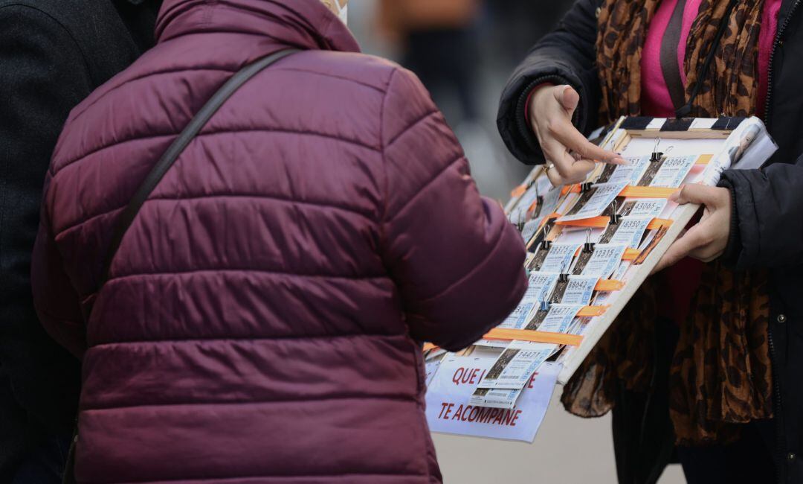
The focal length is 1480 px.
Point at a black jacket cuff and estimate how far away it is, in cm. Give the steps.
Position in the image: (734, 231)
Edges: (729, 180), (733, 266)
Span in the image = sqrt((733 - 729)**2 + (266 - 180)**2) = 86 px
Real span ~ 12.6 cm
Depth = focal length * real span / span in the image = 1480 * 12.6 / 86 = 216.8 cm
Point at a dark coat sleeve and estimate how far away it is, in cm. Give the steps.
Position in the image: (442, 227)
Edges: (399, 70), (473, 340)
Span in the image = sqrt((473 - 399)**2 + (340 - 70)**2) = 280 px
Real span ~ 34.7 cm
Depth = focal length * real span / span in the image = 1480 * 34.7 / 280 = 183.4 cm
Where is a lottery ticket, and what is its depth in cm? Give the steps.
Position in the image: (516, 365)
Edges: (479, 387), (554, 344)
Span in the image = sqrt((554 - 479)**2 + (387 - 344)**2) = 86 px
Real span ~ 12.5 cm
Depth = focal length * real span / span in the image = 1480 * 12.5 / 86 = 215.1 cm
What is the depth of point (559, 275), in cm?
224.1
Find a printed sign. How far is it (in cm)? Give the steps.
Position in the image: (484, 417)
Edges: (427, 398), (549, 404)
Span in the image = sqrt((549 - 427)**2 + (404 - 398)**2) = 122 px
Real span ~ 17.6 cm
Depth = focal length * real span / span in the image = 1480 * 17.6 / 122 = 213.5 cm
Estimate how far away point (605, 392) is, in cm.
251.3
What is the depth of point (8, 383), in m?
2.125
